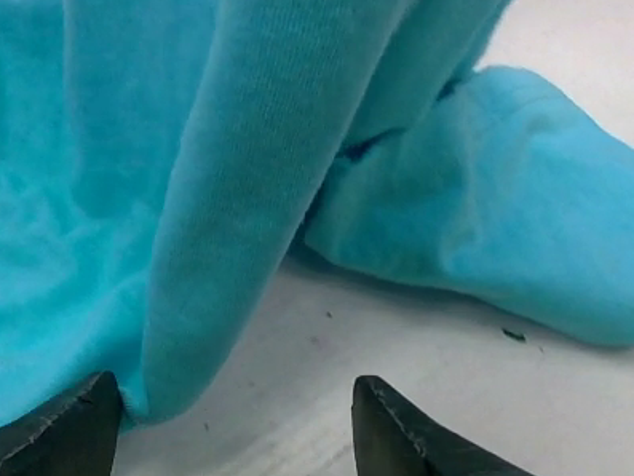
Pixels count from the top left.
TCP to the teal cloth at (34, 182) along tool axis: 6.6 cm
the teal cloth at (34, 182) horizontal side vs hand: left
